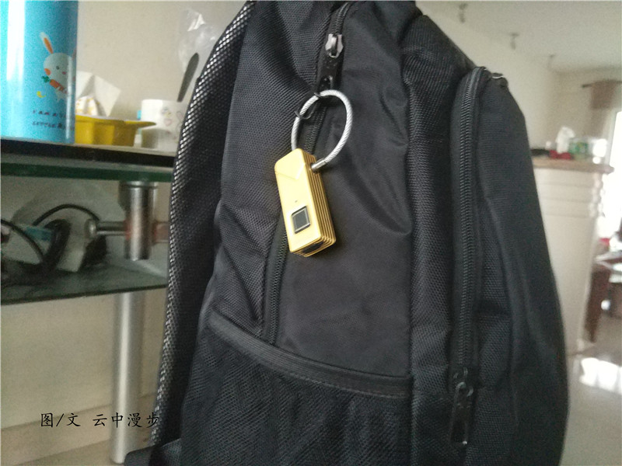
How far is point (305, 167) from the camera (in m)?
0.28
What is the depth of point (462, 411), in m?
0.27
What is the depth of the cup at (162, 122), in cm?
57.0
